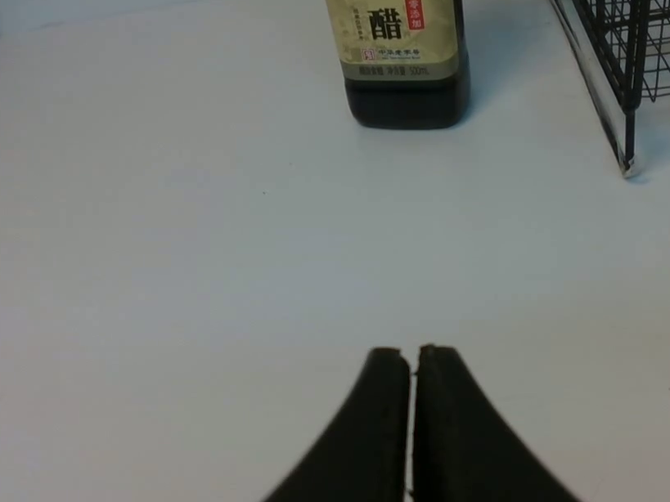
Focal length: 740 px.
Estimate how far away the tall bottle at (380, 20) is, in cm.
33.9
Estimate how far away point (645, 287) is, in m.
0.287
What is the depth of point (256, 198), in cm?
36.3
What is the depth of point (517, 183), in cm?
34.2
